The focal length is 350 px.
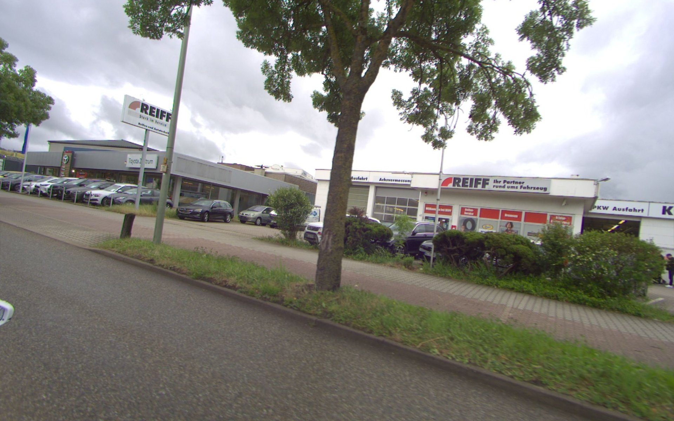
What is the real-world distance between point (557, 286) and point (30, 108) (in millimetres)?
23871

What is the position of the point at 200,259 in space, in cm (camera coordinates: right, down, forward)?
(-292, 80, 732)

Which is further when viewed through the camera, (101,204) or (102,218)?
(101,204)

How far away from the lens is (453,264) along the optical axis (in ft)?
36.9

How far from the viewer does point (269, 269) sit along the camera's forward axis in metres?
7.40

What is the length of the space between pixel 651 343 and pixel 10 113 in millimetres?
22208

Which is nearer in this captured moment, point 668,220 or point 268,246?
point 268,246

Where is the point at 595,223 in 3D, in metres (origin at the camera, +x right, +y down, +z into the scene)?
(20.94, 0.29, 28.26)

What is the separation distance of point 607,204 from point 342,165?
2383 cm

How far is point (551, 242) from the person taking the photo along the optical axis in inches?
382

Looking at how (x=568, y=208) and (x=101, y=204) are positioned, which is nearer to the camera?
(x=568, y=208)

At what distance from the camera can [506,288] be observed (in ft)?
31.7

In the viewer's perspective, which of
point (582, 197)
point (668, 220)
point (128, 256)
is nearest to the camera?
point (128, 256)

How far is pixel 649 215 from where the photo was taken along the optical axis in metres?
20.9

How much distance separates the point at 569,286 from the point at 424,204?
45.5 feet

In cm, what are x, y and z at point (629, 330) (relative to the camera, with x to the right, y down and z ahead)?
(554, 203, 660)

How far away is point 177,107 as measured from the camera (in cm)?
871

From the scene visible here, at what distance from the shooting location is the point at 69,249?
25.9ft

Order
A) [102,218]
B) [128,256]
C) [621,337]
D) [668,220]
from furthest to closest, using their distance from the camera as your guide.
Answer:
[668,220] → [102,218] → [128,256] → [621,337]

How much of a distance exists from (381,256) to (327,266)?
762 centimetres

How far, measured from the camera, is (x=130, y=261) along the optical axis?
718 centimetres

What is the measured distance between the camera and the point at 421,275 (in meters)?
10.6

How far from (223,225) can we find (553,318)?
740 inches
